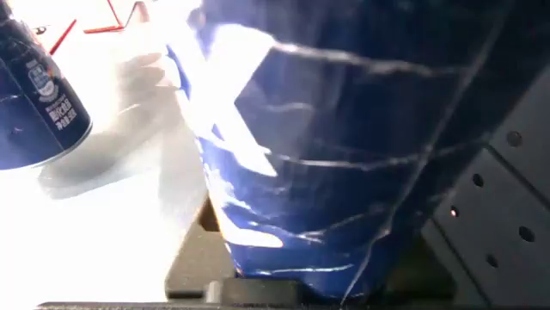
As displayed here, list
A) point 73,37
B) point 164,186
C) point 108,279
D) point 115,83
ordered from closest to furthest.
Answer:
point 108,279 → point 164,186 → point 115,83 → point 73,37

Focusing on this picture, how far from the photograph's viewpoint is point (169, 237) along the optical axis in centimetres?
16.2

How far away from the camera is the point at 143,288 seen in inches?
5.68

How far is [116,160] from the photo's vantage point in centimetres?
20.7

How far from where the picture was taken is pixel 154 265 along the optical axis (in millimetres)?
152

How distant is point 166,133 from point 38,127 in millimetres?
78

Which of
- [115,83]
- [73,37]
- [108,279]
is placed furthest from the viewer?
[73,37]

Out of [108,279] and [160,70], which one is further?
[160,70]

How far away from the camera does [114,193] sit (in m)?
0.187

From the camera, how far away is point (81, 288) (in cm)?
14.7

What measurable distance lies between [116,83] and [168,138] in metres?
0.111

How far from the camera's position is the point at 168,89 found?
0.854 feet

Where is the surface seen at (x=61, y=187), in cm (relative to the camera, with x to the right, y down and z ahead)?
(-14.7, 2.3, 19.4)

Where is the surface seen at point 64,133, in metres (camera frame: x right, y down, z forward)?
(-0.139, -0.014, 0.186)

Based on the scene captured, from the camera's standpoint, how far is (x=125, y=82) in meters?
0.276

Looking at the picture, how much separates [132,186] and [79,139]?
0.172 feet

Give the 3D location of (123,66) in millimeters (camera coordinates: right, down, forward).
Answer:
(-159, -93, 297)

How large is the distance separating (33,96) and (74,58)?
0.197 metres

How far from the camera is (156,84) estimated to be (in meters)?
0.267

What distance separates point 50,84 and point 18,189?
0.081m

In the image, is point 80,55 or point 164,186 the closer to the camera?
point 164,186

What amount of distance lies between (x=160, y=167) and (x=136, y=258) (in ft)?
0.214

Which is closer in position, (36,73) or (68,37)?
(36,73)
